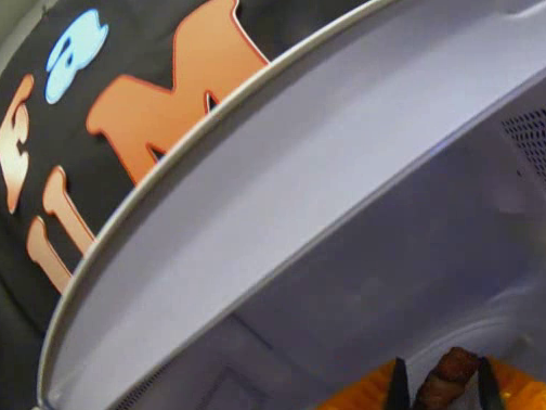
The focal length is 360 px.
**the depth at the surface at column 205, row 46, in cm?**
53.0 centimetres.

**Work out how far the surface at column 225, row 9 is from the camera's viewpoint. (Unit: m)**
0.521 metres.

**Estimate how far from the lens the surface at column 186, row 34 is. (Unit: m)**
0.539 metres.

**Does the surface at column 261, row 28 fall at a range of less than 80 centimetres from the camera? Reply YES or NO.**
YES.

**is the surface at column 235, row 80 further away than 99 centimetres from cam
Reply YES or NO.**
NO.

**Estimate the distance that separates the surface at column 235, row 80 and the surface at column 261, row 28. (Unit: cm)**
10.6 centimetres.

